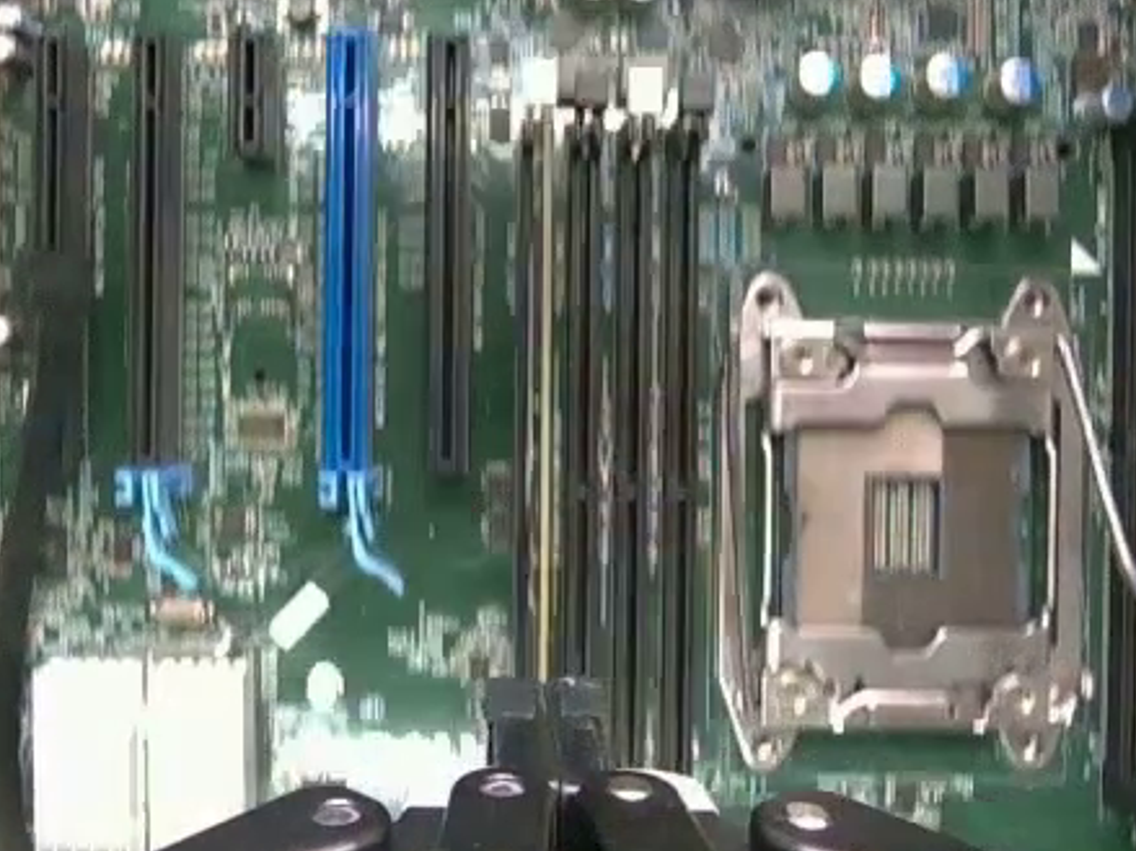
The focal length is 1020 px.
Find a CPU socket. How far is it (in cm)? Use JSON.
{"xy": [904, 459], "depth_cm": 21.1}
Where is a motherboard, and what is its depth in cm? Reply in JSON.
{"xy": [593, 239], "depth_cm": 21.2}
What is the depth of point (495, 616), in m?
0.216
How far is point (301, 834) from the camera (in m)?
0.096
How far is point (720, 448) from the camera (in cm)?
21.3
